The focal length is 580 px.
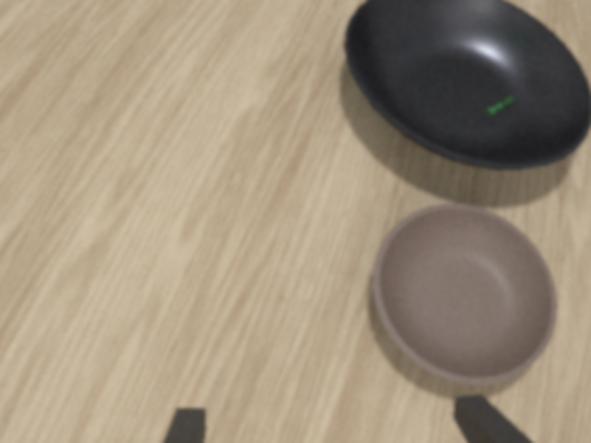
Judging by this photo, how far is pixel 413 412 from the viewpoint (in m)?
0.23

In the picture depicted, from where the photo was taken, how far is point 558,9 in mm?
389

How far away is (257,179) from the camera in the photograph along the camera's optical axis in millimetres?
284

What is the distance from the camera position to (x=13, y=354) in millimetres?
227

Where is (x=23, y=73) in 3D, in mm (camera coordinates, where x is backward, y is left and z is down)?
(-312, 161, -89)

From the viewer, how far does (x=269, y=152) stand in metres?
0.29

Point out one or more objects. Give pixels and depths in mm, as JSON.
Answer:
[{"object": "bowl", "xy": [465, 294], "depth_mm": 256}]

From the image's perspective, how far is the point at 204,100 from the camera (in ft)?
1.01

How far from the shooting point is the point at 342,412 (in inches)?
8.98

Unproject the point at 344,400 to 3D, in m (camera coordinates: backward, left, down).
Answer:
(-0.231, -0.020, 0.074)

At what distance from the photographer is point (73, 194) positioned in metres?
0.27
